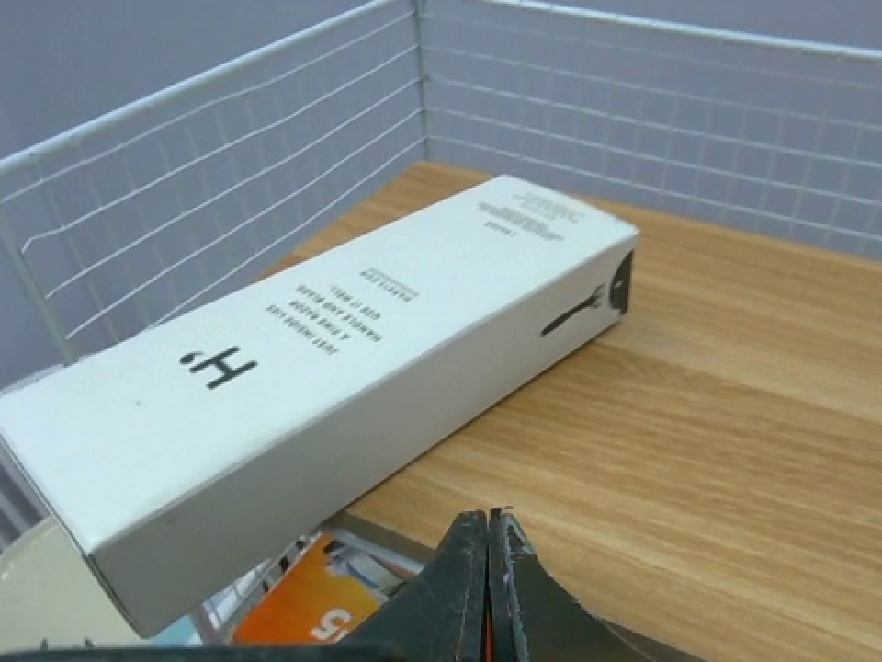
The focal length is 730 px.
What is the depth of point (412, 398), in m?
0.172
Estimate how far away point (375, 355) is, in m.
0.167
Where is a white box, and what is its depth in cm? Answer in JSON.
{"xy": [204, 440], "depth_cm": 14.7}
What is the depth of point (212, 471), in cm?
14.1
